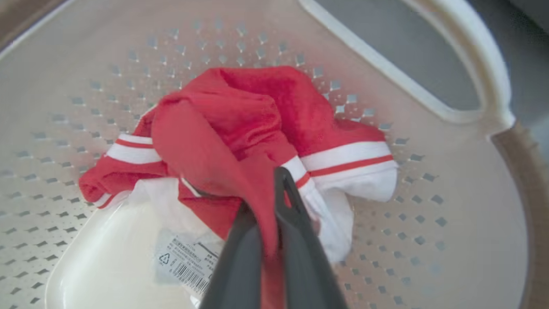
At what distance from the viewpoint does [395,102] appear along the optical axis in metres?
0.12

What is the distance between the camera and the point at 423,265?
13.1 cm

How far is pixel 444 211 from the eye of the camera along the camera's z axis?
127mm

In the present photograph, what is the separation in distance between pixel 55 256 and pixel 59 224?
0.103ft

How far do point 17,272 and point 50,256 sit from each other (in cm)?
2.3

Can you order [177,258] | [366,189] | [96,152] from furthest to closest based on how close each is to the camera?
[177,258], [96,152], [366,189]

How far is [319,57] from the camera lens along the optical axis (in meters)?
0.13

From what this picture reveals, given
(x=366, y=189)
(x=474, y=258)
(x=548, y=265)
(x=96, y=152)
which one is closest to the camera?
(x=548, y=265)

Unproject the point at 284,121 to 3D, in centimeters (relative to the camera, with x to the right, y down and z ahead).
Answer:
(0.6, -1.9, 14.2)

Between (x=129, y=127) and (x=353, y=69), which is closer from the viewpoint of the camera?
(x=353, y=69)

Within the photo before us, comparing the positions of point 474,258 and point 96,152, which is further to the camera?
point 96,152

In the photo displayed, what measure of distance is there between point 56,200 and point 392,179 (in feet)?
0.75

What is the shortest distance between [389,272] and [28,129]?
21.8 cm

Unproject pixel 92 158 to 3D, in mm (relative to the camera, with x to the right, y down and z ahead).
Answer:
(-134, 3, 185)

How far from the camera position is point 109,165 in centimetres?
18.0

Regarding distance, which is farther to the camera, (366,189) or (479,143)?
(366,189)

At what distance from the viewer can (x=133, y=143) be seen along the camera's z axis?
18.2 cm

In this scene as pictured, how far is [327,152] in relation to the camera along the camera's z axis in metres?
0.14

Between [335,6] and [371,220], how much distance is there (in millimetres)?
242

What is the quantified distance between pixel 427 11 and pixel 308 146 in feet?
0.26

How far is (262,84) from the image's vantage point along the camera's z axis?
14.2cm

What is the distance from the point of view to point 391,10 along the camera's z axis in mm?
292

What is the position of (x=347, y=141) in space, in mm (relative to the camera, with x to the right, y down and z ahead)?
(40, -7, 137)
